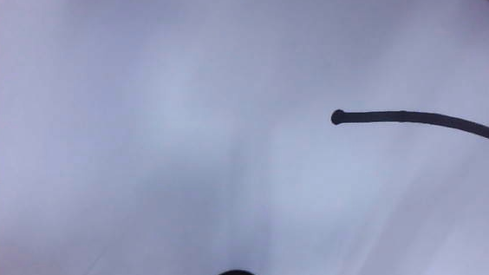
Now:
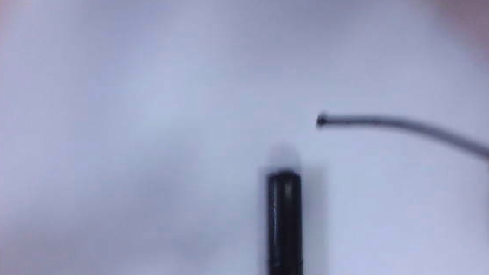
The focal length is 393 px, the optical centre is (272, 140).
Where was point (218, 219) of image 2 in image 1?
[218, 233]
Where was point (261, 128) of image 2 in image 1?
[265, 128]
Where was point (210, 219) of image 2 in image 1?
[210, 233]
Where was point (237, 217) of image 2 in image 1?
[241, 230]
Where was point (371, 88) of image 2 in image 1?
[395, 76]
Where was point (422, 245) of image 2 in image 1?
[458, 260]
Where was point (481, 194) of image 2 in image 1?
out of view
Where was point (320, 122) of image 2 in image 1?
[333, 121]
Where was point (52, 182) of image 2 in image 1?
[34, 193]
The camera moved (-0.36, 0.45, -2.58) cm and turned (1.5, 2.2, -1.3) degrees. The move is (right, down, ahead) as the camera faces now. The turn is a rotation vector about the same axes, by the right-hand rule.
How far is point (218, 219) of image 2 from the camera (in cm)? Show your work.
Match in image 1: (218, 233)
Lens distortion: small
Corrected for the turn = (218, 233) rotated by (-1.5, -2.2, 1.3) degrees = (200, 243)
Parallax in y = 243 − 219 = 24 px
Pixels from centre = 243 − 140 = 103 px
Depth = (focal length × move down − pixels from centre × move ahead) ÷ parallax = (393 × 0.45 − 103 × (-2.58)) ÷ 24 = (176.85 − (-265.74)) ÷ 24 = 442.59 ÷ 24 = 18.4 cm
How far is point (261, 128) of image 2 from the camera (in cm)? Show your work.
Match in image 1: (265, 128)
Lens distortion: small
Corrected for the turn = (265, 128) rotated by (-1.5, -2.2, 1.3) degrees = (250, 138)
Parallax in x = 250 − 261 = -11 px
Pixels from centre = 250 − 272 = -22 px
Depth = (focal length × move right − pixels from centre × move ahead) ÷ parallax = (393 × (-0.36) − (-22) × (-2.58)) ÷ (-11) = (-141.48 − 56.76) ÷ (-11) = -198.24 ÷ (-11) = 18.0 cm
